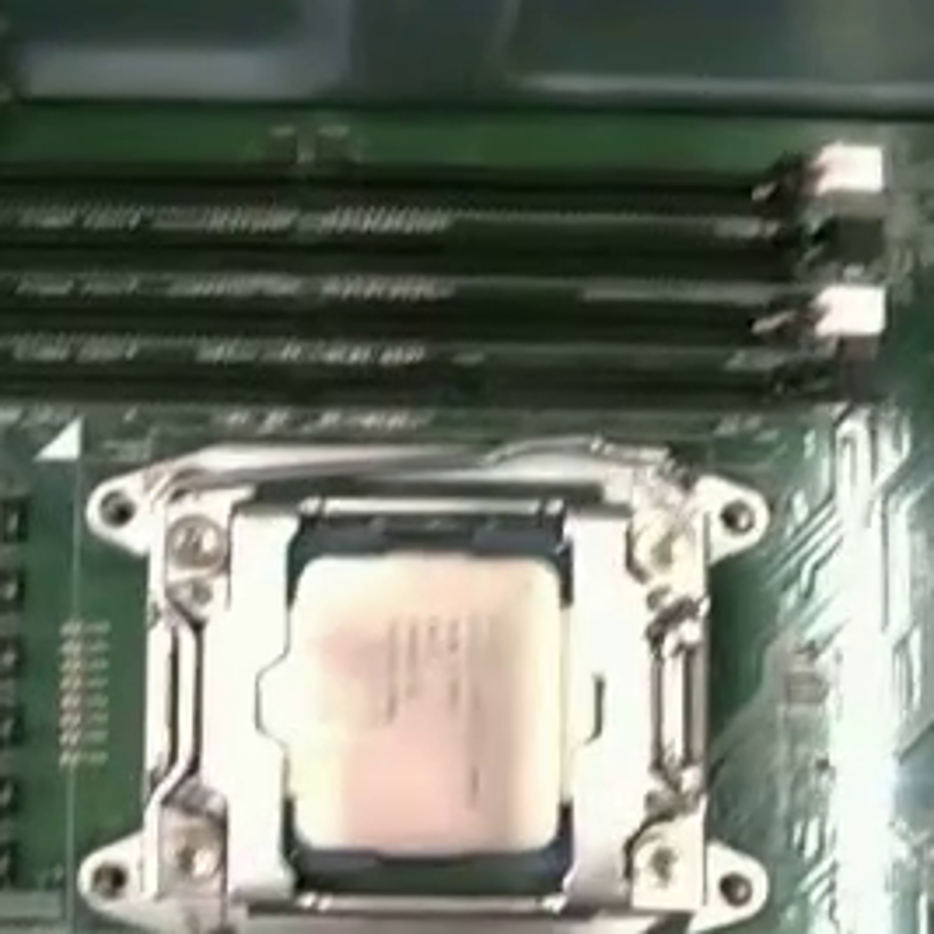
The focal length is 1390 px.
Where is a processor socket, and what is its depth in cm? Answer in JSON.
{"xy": [425, 652], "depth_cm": 20.3}
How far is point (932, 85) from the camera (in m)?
0.209
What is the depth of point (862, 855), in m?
0.210
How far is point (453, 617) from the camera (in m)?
0.203
